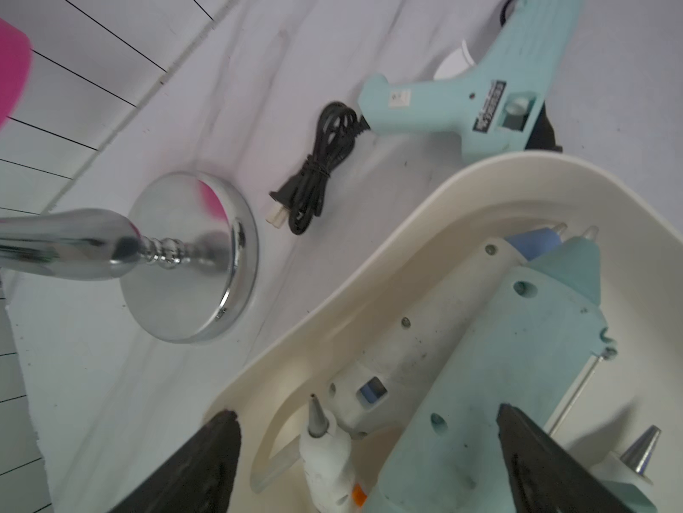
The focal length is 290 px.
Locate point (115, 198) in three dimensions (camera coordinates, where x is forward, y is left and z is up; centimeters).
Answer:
(32.3, 23.8, 5.7)

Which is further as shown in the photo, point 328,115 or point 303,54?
point 303,54

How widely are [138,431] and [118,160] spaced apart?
0.260m

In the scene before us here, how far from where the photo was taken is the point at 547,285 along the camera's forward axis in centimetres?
11.2

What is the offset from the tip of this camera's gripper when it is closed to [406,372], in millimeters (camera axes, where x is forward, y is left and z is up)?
(59, -29, -8)

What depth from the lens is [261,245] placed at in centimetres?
24.7

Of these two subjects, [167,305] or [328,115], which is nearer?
[328,115]

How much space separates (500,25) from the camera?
0.595 ft

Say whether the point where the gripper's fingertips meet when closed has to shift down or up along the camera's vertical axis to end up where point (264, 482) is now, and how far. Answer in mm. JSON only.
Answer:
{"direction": "down", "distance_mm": 82}

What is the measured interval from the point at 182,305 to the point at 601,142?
1.036 feet

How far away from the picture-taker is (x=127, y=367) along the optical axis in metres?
0.301

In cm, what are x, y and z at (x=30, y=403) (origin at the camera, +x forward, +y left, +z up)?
(36.0, 36.0, -15.9)

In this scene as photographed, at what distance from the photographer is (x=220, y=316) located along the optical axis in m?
0.242

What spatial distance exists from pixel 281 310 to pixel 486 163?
17.8 cm

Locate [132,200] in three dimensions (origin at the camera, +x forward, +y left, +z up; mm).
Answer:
(313, 215, 54)

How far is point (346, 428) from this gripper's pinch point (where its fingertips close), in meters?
0.080

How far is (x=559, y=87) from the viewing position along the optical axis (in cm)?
16.7

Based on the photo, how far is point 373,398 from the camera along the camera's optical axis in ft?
0.524

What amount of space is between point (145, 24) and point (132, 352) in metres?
0.290

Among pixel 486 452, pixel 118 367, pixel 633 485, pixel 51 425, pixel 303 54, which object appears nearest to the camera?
pixel 486 452

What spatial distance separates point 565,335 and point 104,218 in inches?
10.30

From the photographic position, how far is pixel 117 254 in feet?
0.652

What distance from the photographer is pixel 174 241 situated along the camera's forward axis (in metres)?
0.251

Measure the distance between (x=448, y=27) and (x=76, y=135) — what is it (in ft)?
1.215

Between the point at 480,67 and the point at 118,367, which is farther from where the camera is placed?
the point at 118,367

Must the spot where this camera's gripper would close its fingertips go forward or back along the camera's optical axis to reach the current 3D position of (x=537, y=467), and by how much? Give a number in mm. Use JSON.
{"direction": "back", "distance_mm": 27}

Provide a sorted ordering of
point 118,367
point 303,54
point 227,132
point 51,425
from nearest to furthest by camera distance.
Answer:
point 303,54 < point 227,132 < point 118,367 < point 51,425
